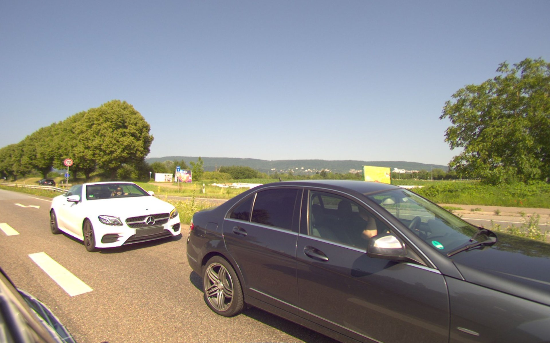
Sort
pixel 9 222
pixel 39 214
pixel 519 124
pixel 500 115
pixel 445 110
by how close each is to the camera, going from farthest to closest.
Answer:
1. pixel 445 110
2. pixel 500 115
3. pixel 519 124
4. pixel 39 214
5. pixel 9 222

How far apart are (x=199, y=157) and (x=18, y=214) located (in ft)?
195

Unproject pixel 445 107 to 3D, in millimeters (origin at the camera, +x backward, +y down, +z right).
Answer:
(-24513, -5265, 14990)

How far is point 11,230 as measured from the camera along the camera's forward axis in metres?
8.23

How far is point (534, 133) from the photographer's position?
20.3m

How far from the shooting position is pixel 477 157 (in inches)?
849

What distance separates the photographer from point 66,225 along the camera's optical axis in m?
6.67

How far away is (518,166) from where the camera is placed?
20220 millimetres

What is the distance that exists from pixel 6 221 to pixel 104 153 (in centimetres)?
4542

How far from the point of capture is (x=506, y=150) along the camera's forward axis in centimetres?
2104

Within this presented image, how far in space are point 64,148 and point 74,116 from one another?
883 centimetres

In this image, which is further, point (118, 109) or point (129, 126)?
point (118, 109)

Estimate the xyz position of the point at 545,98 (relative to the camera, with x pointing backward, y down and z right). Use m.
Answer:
(-20.67, -5.06, 19.86)

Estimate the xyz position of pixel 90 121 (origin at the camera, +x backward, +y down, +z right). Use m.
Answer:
(-52.19, -8.77, -32.86)

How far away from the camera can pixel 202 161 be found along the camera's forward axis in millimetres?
71952

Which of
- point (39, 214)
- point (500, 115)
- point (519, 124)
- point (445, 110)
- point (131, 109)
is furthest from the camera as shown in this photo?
point (131, 109)

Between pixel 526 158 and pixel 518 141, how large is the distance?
1.89 m

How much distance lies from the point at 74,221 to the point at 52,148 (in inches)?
2820

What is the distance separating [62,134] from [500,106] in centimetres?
7659

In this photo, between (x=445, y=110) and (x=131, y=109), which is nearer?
(x=445, y=110)

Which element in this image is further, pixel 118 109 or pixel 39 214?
pixel 118 109

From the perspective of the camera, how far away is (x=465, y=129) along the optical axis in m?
26.8

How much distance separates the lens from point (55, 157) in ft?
215
